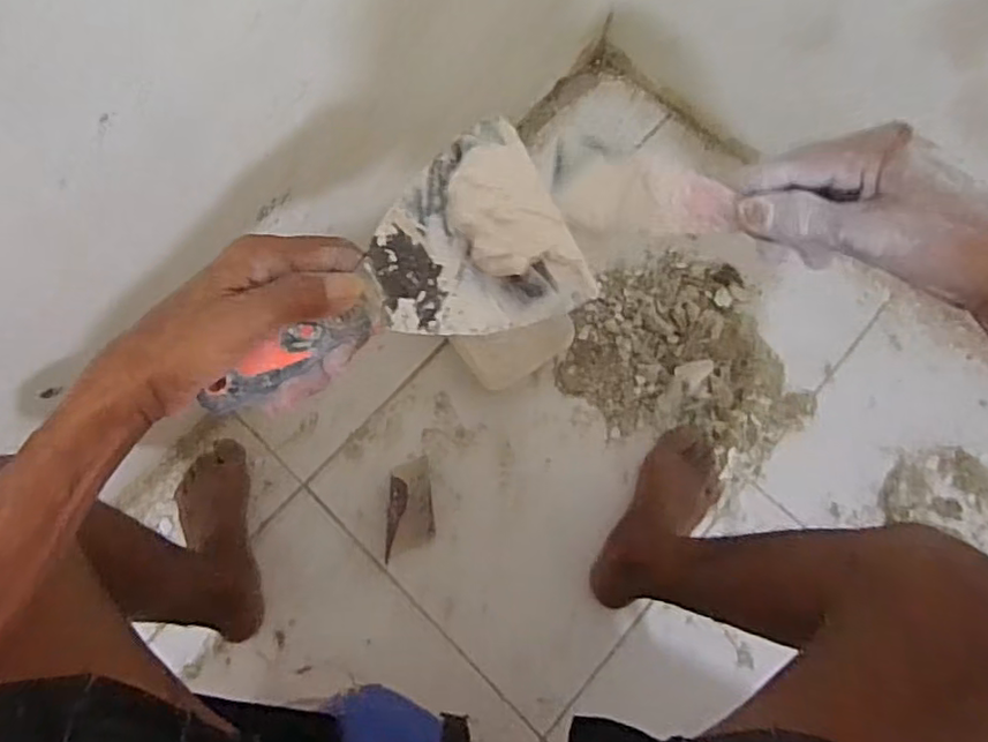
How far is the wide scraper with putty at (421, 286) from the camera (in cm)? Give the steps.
Edge pixels: (201, 397), (571, 230)
Physical size ~ 19.2 cm
Size in the image = sqrt((571 - 201)**2 + (397 - 230)**2) = 406 px
Focal length ~ 710 px
Distance from the camera = focal length * physical size / size in the image = 710 * 19.2 / 406 = 33.6 cm
